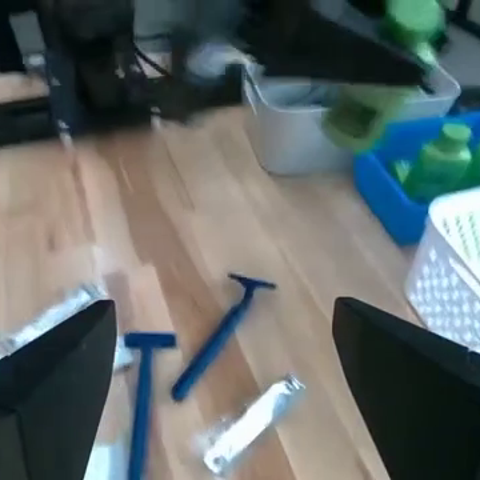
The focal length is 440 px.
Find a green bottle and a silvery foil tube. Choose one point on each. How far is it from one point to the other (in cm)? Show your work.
Green bottle: pixel (439, 171), depth: about 34.1 cm
Silvery foil tube: pixel (276, 400), depth: about 28.1 cm
Difference in the image plane: about 21.2 cm
Depth difference = 34.1 - 28.1 = 6.0 cm
Distance = sqrt(difference in the image plane^2 + depth difference^2) = sqrt(21.2^2 + 6.0^2) = 22.0 cm
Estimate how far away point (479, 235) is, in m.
0.331
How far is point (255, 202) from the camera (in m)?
0.428
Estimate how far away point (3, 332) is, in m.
0.333
